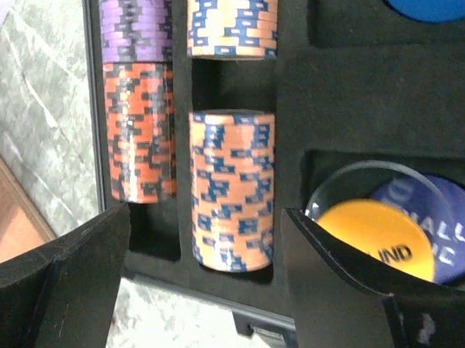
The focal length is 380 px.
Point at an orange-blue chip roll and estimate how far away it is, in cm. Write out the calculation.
Position in the image: (230, 189)
Edges: (232, 112), (232, 272)
Apparent size = 272 − 112 = 160 px
Actual size ≈ 6.9 cm
Distance = focal length × actual size ÷ apparent size = 380 × 6.9 ÷ 160 = 16.4 cm
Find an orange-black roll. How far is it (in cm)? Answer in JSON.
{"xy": [141, 129], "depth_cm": 17.8}
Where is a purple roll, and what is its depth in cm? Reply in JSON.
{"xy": [135, 8], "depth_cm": 16.7}
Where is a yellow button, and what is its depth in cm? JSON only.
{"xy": [373, 237], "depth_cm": 14.7}
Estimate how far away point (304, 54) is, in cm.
14.7
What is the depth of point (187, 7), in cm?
15.7
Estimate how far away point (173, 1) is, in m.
0.17
